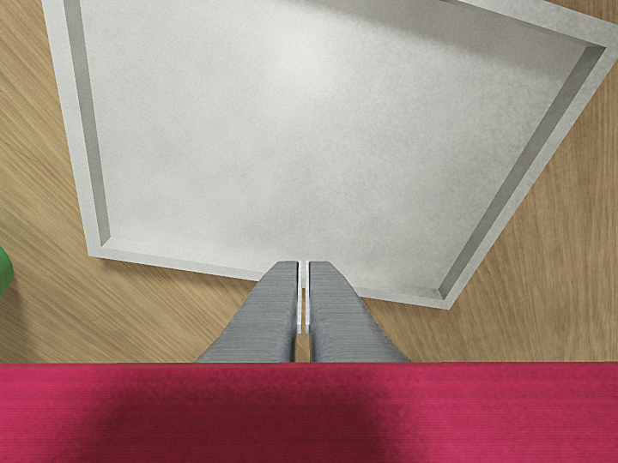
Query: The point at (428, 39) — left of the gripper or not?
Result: No
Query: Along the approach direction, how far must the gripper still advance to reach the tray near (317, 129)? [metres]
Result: 0.063 m
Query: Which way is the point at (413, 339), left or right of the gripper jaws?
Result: Right
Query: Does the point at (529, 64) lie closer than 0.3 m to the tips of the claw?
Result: Yes
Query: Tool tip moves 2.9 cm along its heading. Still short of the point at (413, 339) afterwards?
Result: Yes
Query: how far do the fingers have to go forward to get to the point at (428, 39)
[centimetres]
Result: 6.4 cm
